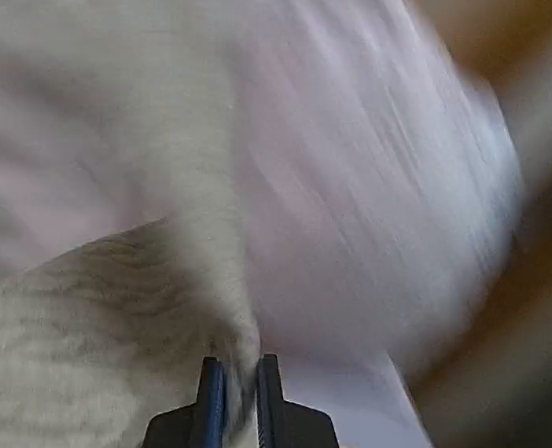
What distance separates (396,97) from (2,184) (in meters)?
0.342

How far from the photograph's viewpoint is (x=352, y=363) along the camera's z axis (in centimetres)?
54.8

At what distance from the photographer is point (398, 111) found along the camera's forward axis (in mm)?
439

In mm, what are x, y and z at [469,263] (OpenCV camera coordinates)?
(239, 46, 567)

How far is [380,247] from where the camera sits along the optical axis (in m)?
0.453

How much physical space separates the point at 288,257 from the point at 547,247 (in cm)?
154.5

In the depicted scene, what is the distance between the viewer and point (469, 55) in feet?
1.976

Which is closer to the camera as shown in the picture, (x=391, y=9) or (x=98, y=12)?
(x=98, y=12)

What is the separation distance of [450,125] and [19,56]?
1.381 ft

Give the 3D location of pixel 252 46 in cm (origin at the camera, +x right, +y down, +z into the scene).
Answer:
(-1.6, -13.8, 35.9)

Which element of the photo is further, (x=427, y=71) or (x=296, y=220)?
(x=427, y=71)

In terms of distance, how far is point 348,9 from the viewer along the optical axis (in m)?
0.403

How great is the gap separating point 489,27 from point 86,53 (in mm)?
536

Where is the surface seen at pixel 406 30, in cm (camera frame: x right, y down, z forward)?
(13.6, -19.9, 46.0)

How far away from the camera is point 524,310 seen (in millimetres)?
1569

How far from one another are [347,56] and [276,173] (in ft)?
0.403

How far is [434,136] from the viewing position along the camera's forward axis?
475 millimetres

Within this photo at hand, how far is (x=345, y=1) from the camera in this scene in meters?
0.401

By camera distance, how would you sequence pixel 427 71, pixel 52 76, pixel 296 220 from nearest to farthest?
pixel 52 76
pixel 296 220
pixel 427 71

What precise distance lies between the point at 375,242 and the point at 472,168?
0.176 meters

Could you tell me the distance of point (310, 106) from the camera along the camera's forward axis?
38.3cm

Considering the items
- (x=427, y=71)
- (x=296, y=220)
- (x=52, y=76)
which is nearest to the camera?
(x=52, y=76)
